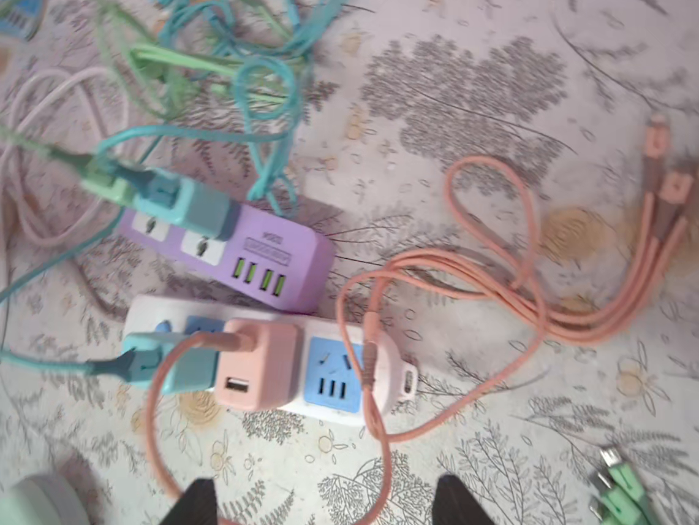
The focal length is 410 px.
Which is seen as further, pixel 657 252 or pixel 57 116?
pixel 57 116

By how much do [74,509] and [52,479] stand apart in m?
0.029

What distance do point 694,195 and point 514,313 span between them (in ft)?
0.322

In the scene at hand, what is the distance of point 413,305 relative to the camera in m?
0.248

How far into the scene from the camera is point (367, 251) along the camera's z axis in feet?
0.861

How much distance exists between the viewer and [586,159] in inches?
9.07

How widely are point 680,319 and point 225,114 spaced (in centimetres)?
30.7

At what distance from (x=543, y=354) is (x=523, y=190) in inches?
3.27

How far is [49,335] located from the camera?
0.345 meters

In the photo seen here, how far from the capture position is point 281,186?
28.9cm

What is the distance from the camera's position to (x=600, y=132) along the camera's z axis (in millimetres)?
230

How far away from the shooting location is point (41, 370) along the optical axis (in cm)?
34.0

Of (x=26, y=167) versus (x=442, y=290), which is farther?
(x=26, y=167)

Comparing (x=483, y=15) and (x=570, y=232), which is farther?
(x=483, y=15)

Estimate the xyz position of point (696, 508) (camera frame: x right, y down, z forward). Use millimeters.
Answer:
(155, 104, 194)

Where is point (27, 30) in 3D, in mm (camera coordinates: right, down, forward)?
(-333, -223, 406)

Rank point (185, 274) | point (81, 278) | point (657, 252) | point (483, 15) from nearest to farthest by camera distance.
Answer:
point (657, 252), point (483, 15), point (185, 274), point (81, 278)

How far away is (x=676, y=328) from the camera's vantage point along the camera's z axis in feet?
0.678

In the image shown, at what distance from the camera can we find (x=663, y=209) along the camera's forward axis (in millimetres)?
215

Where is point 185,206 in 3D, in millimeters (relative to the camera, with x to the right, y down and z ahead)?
(-90, -28, 220)

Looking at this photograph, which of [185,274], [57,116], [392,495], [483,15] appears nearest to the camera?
[392,495]

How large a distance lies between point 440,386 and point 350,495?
0.268 feet

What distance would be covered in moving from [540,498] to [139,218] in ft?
0.969
